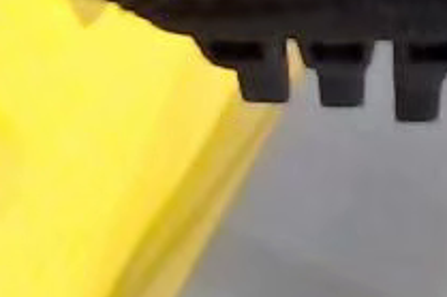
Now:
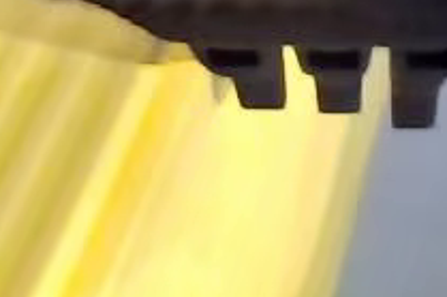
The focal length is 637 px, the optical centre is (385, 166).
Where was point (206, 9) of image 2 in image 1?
on the gripper
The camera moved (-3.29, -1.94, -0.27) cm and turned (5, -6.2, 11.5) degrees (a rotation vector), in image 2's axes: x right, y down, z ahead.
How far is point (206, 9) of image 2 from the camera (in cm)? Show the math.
Same point in image 1: it moves with the camera, so can't triangulate
Estimated depth ≈ 6.9 cm
